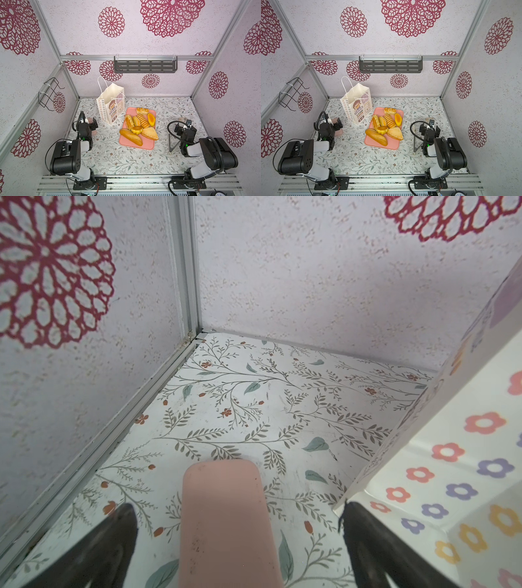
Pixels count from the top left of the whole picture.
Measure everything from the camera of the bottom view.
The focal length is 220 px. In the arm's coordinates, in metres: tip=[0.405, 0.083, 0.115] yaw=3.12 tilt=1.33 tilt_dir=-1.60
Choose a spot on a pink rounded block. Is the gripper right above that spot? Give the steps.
Pink rounded block: pixel (222, 535)
Going straight down, the gripper lands at: (239, 569)
Error right in the image ≈ -0.012 m
Error up in the image ≈ 0.019 m
Image right, in the arm's axes = (cos(yaw), sin(yaw)) = (cos(3.12), sin(3.12)) = (-1.000, 0.022)
Image up, in the arm's axes = (-sin(yaw), cos(yaw)) = (-0.022, -1.000)
Move = error right × image right + error up × image up = -0.012 × (-1.000, 0.022) + 0.019 × (-0.022, -1.000) = (0.012, -0.019) m
Goal = tip + move = (0.405, 0.083) + (0.012, -0.019) = (0.417, 0.064) m
Length of the move = √(0.012² + (-0.019)²) = 0.022 m
Lined up (within 0.02 m)? 0.022 ≥ 0.02, so no
